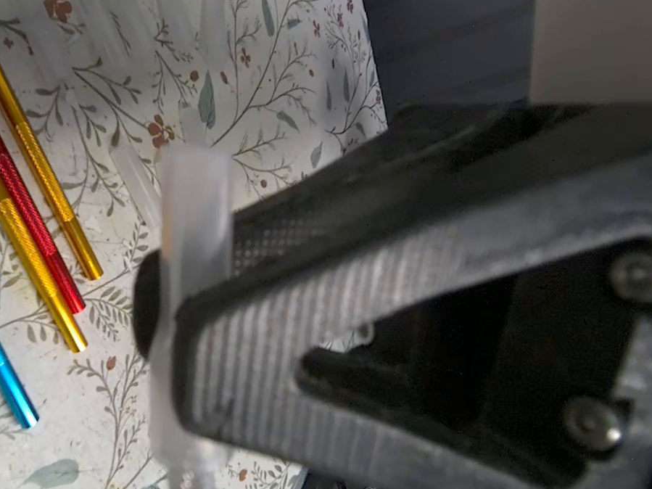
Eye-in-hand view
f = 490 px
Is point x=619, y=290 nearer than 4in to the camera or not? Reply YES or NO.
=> YES.
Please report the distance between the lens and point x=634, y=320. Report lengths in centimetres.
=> Somewhere near 7.7cm.
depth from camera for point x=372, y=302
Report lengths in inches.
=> Point x=372, y=302 sits about 2.4in away.
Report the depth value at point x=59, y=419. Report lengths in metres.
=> Somewhere near 0.178m.
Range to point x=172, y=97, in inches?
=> 10.5in from the camera.
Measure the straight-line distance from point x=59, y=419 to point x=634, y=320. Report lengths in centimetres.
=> Somewhere around 18.9cm.
